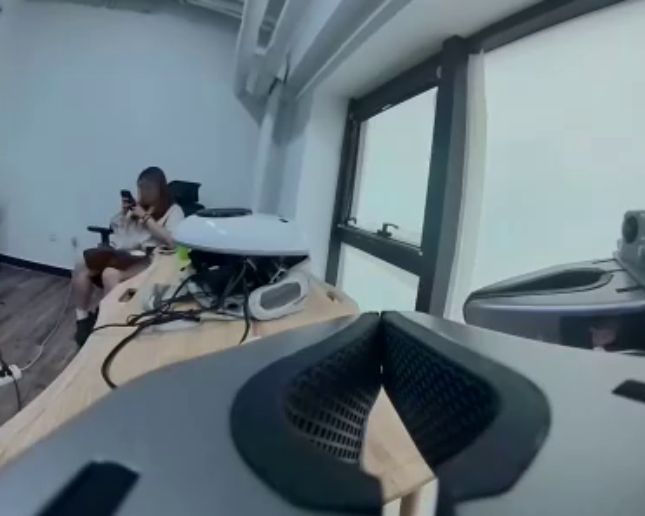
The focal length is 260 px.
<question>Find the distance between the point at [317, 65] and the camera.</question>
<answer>1493 mm</answer>
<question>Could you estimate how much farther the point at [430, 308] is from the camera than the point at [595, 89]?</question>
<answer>534 mm</answer>
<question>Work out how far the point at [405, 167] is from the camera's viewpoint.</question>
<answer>1155 mm</answer>
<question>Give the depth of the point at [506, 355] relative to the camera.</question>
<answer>66 mm</answer>
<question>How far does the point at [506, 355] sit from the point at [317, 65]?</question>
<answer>1957 mm</answer>
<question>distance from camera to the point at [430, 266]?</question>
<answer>896 mm</answer>
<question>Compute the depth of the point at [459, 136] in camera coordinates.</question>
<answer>775 mm</answer>
